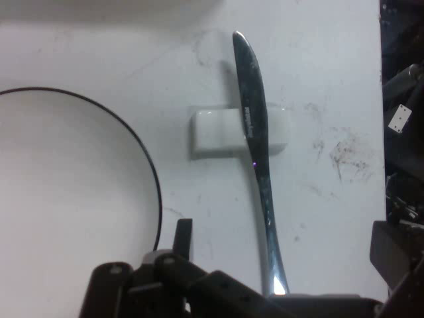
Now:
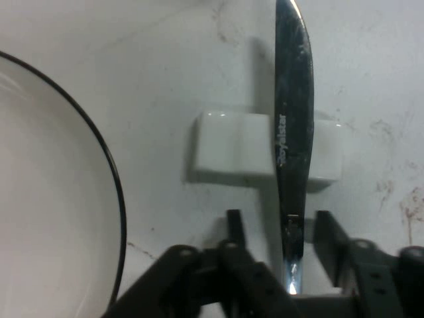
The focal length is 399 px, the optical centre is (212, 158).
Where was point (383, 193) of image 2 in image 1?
[318, 149]
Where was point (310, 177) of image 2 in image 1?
[269, 144]
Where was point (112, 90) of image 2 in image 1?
[133, 106]
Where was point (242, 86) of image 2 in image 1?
[218, 92]
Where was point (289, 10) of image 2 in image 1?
[241, 42]
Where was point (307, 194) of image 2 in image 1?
[270, 156]
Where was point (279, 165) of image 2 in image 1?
[249, 140]
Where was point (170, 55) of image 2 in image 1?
[168, 79]
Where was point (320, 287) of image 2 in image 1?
[286, 214]
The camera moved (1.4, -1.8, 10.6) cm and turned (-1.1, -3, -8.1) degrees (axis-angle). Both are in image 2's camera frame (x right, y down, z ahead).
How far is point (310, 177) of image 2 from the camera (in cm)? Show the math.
Same point in image 1: (269, 144)
Lens distortion: small
With the camera's turn undone = (269, 144) rotated by (1.1, 3, 8.1) degrees = (292, 146)
Shift in y = 146 − 177 = -31 px
Pixels from centre = 146 − 158 = -12 px
Depth = (focal length × move down − pixels from centre × move ahead) / shift = (399 × (-1.8) − (-12) × 10.6) / (-31) = (-718.2 − (-127.2)) / (-31) = -591 / (-31) = 19.1 cm
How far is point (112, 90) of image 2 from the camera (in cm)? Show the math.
Same point in image 1: (133, 106)
Lens distortion: small
With the camera's turn undone = (133, 106) rotated by (1.1, 3, 8.1) degrees = (163, 90)
Shift in x = 163 − 112 = 51 px
Pixels from centre = 163 − 212 = -49 px
Depth = (focal length × move right − pixels from centre × move ahead) / shift = (399 × 1.4 − (-49) × 10.6) / 51 = (558.6 − (-519.4)) / 51 = 1078 / 51 = 21.1 cm
